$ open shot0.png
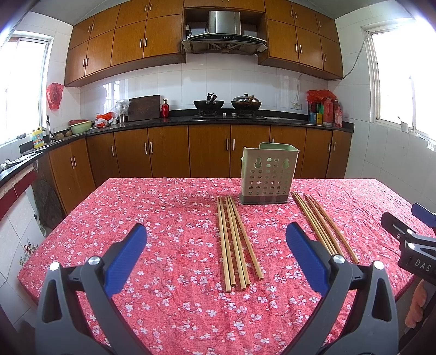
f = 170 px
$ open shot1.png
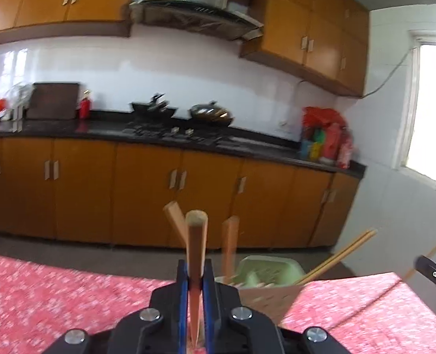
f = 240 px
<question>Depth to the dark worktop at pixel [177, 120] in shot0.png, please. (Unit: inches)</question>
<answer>57.9 in</answer>
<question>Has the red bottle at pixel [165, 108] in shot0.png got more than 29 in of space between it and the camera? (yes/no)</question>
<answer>Yes</answer>
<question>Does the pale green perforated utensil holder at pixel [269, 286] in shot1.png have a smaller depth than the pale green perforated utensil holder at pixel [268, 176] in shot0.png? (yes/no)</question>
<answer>Yes</answer>
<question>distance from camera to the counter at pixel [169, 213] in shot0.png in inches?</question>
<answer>14.6 in</answer>
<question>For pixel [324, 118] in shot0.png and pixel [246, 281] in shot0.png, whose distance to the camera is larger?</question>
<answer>Pixel [324, 118] in shot0.png</answer>
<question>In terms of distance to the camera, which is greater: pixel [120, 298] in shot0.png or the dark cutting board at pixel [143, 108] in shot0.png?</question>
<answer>The dark cutting board at pixel [143, 108] in shot0.png</answer>
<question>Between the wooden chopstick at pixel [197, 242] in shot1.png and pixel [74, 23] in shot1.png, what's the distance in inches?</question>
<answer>68.0 in</answer>
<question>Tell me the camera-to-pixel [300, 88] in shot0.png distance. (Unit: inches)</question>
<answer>71.8 in</answer>
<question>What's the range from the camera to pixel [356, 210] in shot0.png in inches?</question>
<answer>14.0 in</answer>
